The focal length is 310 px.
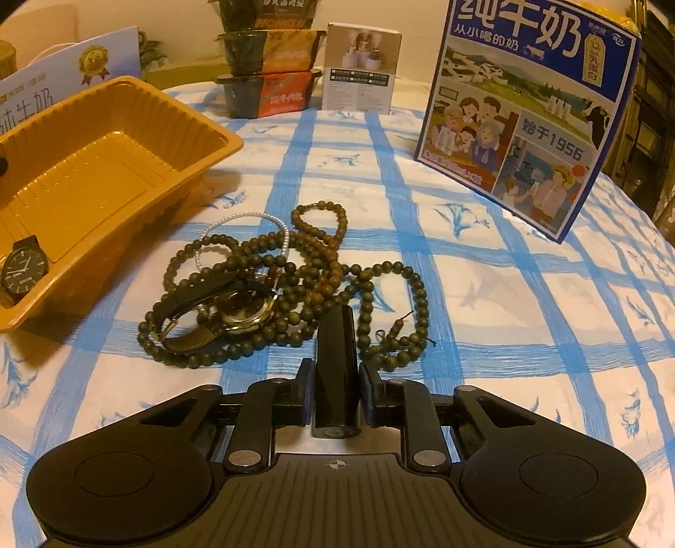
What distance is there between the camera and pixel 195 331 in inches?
6.68

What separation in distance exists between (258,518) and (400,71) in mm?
1269

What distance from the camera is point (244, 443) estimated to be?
0.061 meters

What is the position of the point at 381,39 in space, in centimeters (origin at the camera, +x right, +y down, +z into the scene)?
(8.1, -45.9, 43.4)

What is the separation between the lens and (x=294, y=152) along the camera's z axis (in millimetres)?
376

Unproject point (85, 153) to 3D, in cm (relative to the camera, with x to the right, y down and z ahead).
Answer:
(-29.3, -16.1, 25.4)

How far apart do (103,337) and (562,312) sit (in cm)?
35.8

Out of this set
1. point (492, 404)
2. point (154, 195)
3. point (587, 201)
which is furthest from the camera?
point (587, 201)

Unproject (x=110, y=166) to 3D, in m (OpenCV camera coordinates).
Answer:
(-0.251, -0.139, 0.263)

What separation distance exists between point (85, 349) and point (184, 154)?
9.04 inches

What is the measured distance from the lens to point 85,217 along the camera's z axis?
22.5cm

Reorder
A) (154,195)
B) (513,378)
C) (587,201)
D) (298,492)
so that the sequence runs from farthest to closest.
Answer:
(587,201) > (154,195) > (513,378) > (298,492)

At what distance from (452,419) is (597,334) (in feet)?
0.780

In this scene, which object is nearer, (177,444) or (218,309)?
(177,444)

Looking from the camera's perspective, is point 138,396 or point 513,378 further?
point 513,378

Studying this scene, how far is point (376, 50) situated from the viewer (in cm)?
45.0

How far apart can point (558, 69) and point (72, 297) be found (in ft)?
1.643

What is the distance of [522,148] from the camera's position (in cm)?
28.8

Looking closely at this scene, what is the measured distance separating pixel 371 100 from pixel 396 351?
531 millimetres

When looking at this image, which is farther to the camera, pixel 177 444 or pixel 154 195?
pixel 154 195

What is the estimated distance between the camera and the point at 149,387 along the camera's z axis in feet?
0.490

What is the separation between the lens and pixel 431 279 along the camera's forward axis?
9.20 inches

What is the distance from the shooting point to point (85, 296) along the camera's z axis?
0.611 ft
